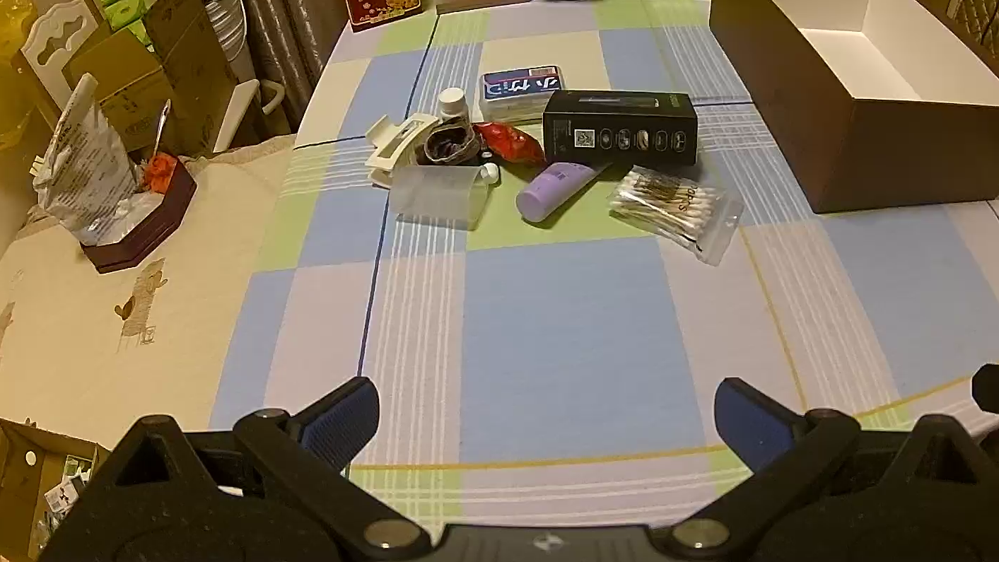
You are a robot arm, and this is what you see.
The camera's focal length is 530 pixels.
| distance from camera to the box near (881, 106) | 0.319 m |
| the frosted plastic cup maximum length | 0.081 m |
